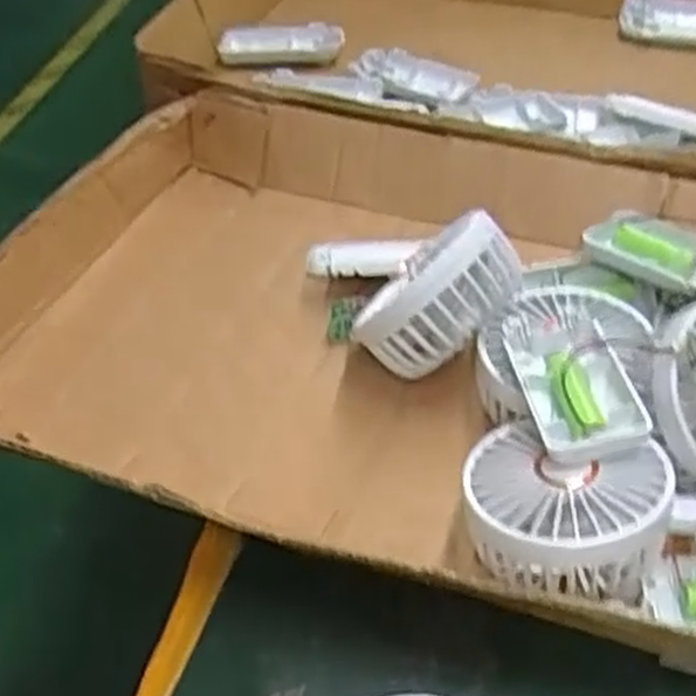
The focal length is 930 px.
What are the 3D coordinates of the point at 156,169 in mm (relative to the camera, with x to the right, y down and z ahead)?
(-123, -111, 638)

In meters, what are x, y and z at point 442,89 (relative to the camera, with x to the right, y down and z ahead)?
(0.072, -0.186, 0.725)

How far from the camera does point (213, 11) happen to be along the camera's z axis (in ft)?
2.91

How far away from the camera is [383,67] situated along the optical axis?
0.75 meters

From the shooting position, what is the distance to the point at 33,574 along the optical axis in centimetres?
142.1

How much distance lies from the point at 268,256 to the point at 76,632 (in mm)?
991

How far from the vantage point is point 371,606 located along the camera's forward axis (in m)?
0.39

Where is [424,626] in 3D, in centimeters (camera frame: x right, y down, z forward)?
(3.2, 11.8, 37.6)

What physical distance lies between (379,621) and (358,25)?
2.131ft

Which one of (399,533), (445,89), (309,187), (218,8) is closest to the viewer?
(399,533)

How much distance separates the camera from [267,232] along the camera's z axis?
24.32 inches

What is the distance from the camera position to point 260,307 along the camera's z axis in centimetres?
56.8

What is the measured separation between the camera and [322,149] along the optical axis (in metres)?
0.64

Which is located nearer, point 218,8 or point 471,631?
point 471,631

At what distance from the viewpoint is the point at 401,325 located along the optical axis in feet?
1.45

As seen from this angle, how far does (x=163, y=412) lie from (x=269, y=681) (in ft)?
0.58

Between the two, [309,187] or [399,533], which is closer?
[399,533]

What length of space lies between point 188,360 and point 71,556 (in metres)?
0.97

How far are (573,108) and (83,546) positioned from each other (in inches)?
40.55

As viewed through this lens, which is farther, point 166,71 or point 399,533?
point 166,71

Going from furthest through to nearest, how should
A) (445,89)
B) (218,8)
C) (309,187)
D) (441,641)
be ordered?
1. (218,8)
2. (445,89)
3. (309,187)
4. (441,641)

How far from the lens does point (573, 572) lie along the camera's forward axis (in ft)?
1.20

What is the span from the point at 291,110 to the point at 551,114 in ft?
0.58
